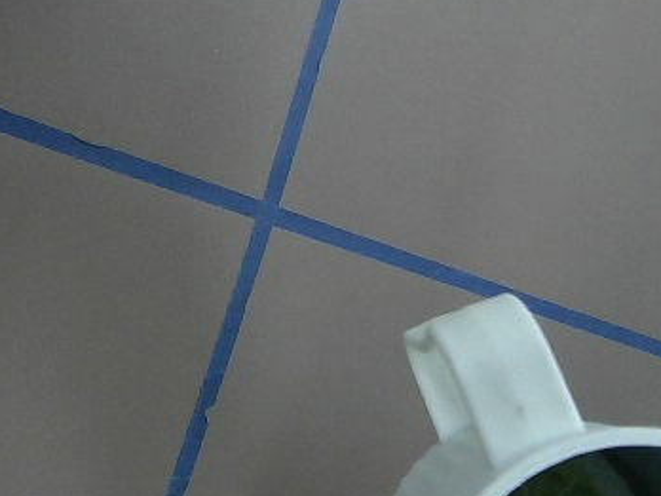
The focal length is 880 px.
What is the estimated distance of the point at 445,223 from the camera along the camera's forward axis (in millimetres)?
497

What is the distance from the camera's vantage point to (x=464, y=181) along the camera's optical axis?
501 mm

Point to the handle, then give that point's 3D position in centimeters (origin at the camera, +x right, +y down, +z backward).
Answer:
[496,384], at (3.3, 2.7, -17.8)

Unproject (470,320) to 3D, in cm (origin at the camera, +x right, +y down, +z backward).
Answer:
(2.9, 1.5, -18.5)

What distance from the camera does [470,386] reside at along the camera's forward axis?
179mm

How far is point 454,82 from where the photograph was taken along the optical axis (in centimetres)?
49.3

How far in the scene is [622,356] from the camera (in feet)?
1.841

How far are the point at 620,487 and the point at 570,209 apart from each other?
13.18 inches

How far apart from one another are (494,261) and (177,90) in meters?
0.209

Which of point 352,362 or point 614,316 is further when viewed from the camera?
point 614,316

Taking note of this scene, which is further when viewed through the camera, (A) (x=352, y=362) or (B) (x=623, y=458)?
(A) (x=352, y=362)

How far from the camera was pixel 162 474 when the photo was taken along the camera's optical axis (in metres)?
0.437

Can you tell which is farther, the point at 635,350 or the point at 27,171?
the point at 635,350

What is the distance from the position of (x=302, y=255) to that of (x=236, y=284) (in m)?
0.039

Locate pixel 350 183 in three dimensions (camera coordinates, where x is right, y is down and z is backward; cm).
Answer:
(1.1, -3.4, -47.0)

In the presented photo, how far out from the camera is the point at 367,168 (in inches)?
18.64

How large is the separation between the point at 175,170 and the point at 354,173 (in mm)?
97

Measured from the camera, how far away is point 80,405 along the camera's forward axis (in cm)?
41.8
